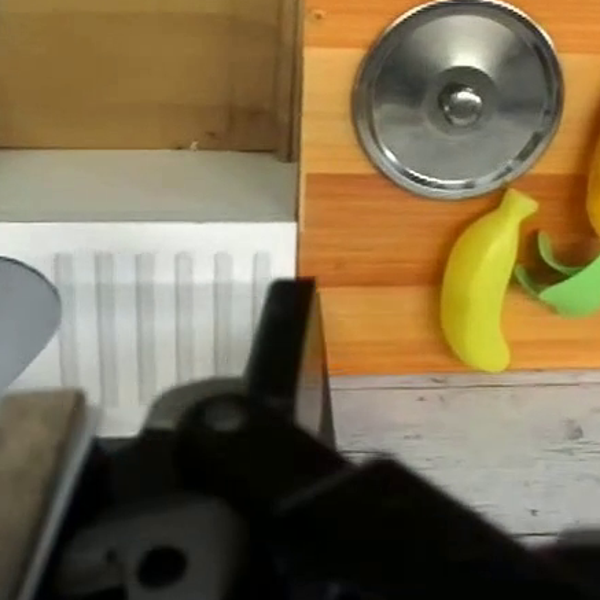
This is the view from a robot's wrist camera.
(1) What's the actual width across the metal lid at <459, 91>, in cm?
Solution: about 9.5 centimetres
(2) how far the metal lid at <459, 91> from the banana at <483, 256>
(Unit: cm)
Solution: about 7.9 centimetres
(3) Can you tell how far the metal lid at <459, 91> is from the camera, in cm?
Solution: about 46.4 centimetres
